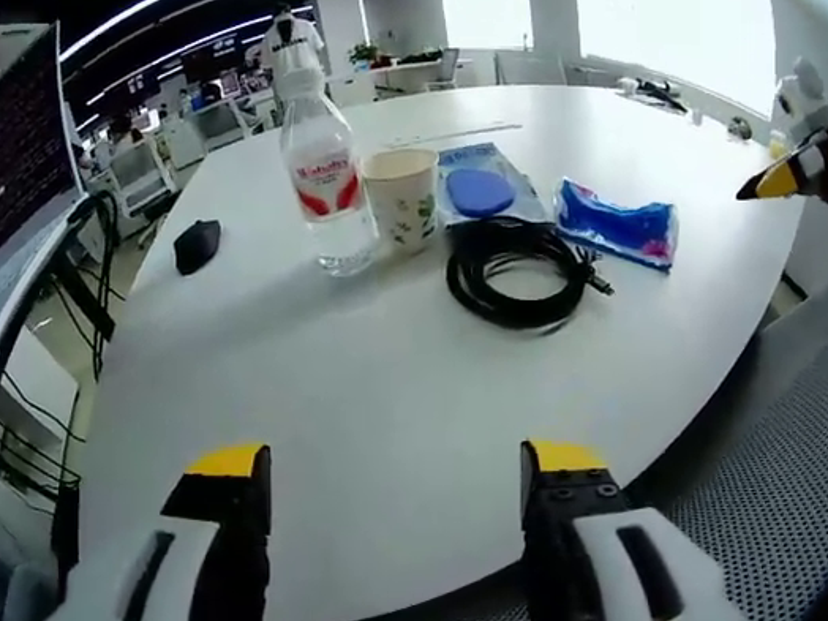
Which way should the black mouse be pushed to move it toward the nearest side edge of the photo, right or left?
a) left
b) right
a
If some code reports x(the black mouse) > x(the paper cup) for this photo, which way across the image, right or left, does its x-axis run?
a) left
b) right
a
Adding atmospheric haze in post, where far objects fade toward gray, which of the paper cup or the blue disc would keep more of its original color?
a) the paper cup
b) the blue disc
a
